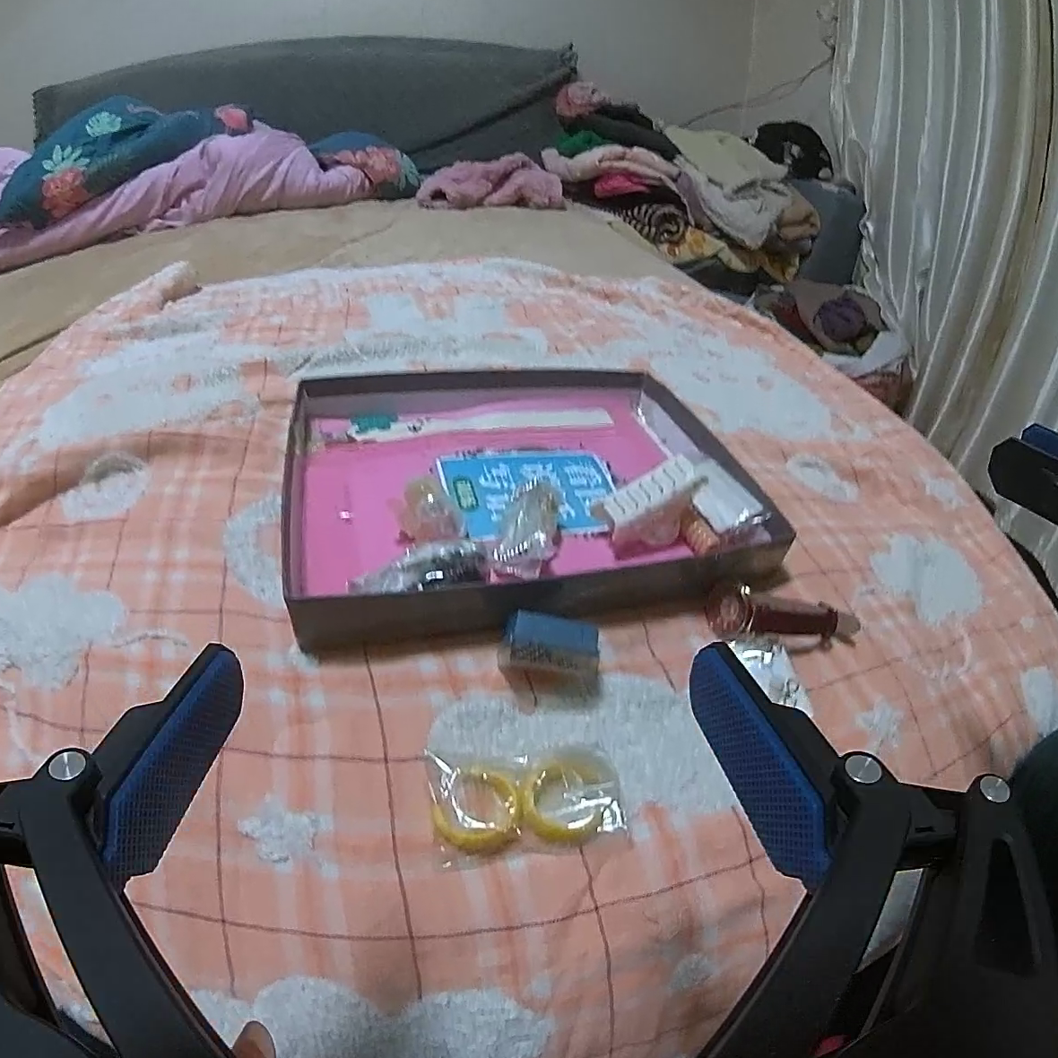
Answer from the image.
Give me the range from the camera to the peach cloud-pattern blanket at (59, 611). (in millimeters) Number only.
259
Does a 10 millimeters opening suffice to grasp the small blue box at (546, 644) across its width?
No
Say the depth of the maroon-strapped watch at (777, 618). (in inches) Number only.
10.7
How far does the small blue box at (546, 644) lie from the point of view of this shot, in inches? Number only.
9.7
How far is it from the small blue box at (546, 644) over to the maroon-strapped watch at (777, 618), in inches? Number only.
5.6
